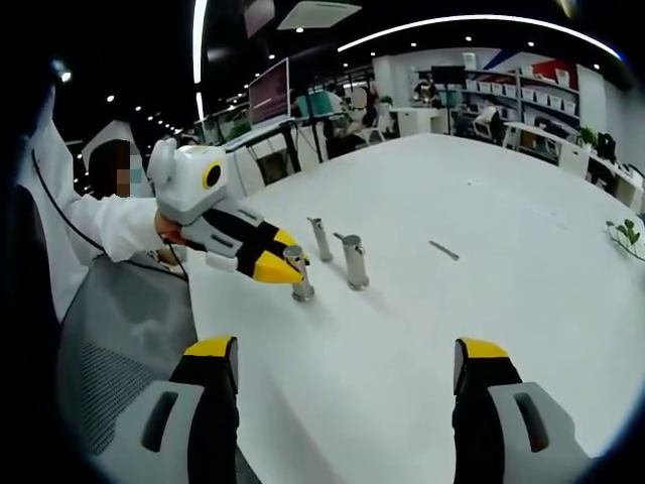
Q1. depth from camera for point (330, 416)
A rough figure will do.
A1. 136 millimetres.

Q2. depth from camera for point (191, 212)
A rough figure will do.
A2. 165 millimetres.

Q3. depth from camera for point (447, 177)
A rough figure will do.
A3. 451 millimetres.

